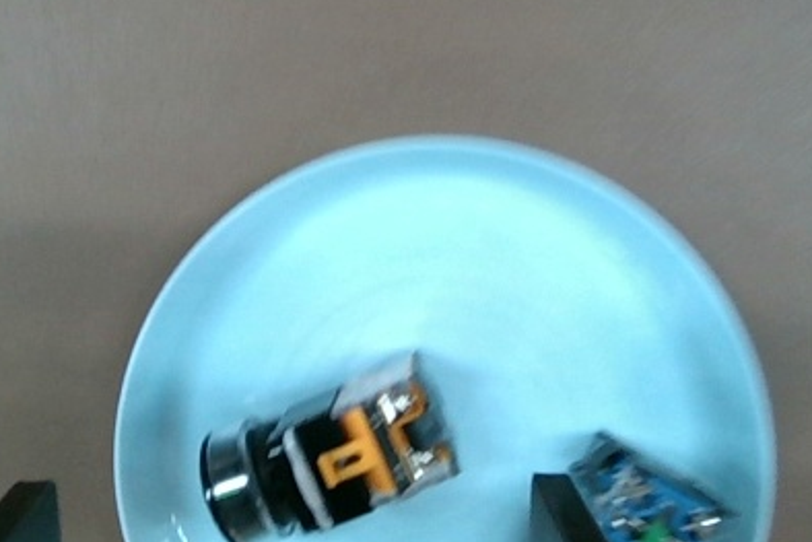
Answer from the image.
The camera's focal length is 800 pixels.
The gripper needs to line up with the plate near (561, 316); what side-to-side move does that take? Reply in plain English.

The arm's lateral step to align the jaws with the plate near (561, 316) is 7.3 cm right.

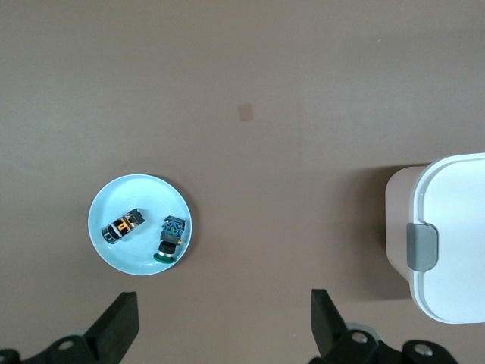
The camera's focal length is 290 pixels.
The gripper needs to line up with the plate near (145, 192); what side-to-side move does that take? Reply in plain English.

The arm's lateral step to align the jaws with the plate near (145, 192) is 17.0 cm left.

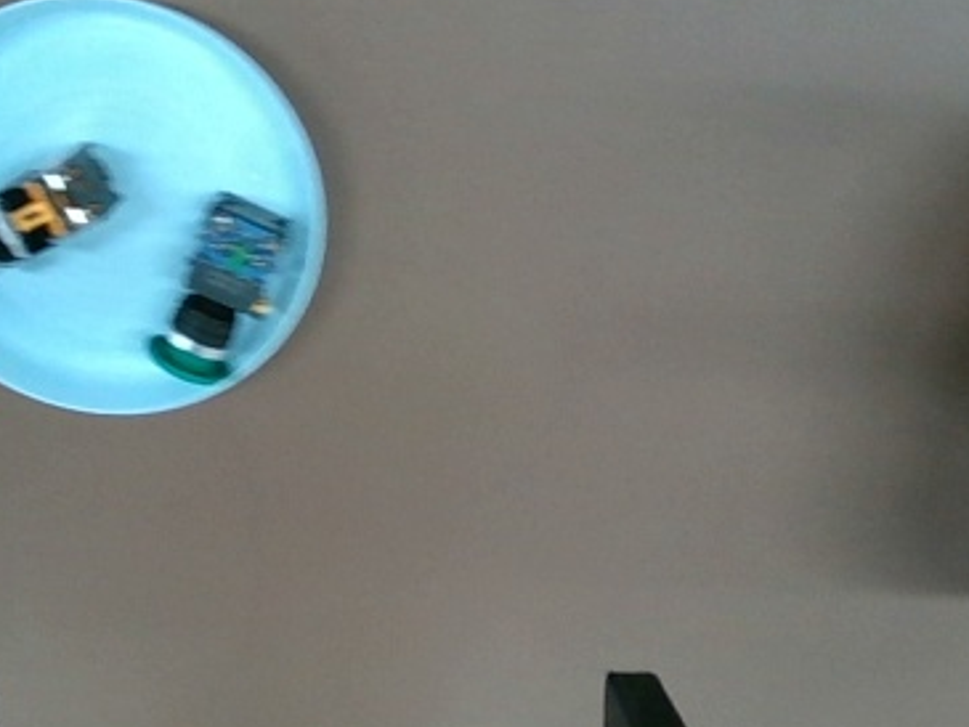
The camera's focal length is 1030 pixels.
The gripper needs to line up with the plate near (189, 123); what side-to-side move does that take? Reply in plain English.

The arm's lateral step to align the jaws with the plate near (189, 123) is 6.8 cm left.

